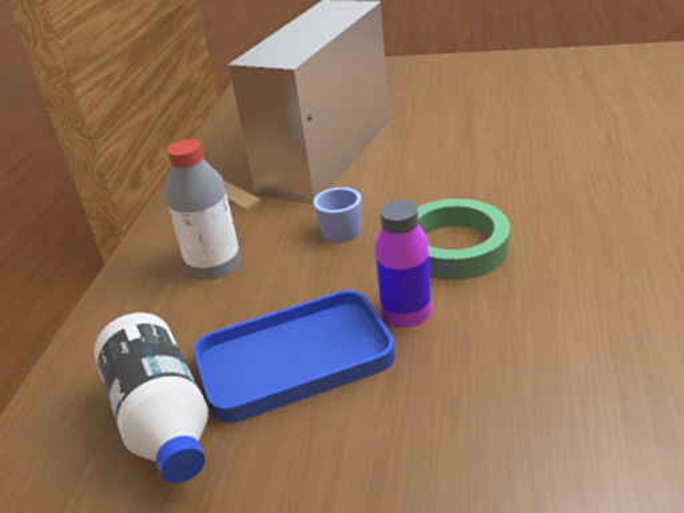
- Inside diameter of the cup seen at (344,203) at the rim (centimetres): 4.0 centimetres
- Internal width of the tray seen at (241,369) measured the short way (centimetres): 8.7 centimetres
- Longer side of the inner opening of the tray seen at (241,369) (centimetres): 14.7 centimetres
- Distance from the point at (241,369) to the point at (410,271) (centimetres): 15.9 centimetres
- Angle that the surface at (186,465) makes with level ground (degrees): 90 degrees
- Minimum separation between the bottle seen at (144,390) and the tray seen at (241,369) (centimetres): 0.7 centimetres
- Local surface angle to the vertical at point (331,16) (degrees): 90 degrees
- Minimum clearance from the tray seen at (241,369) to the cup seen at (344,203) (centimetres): 9.6 centimetres
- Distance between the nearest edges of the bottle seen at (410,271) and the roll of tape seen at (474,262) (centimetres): 3.1 centimetres
